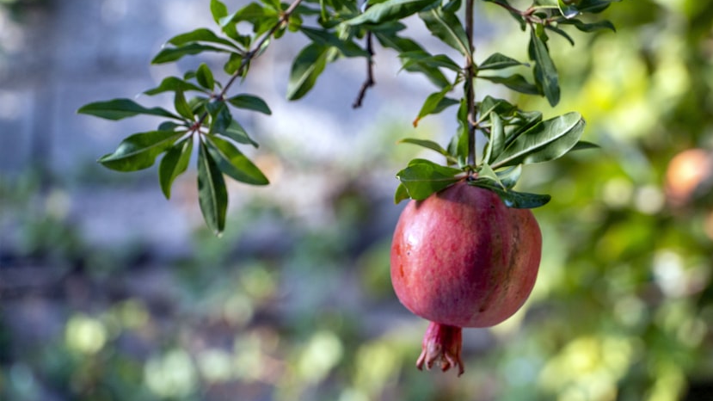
The depth of the green leaf near [399, 6] is 0.669m.
From the viewpoint of this photo, the pomegranate calyx is 0.697m away.
From the lens, the spot at pixel [497, 305] is about 0.660m away.
The fruit stem near [468, 25] lies at roughly 0.684m from the camera.
Relative to the camera, the sunlit leaf near [122, 109] sits at a depth of 0.718m.
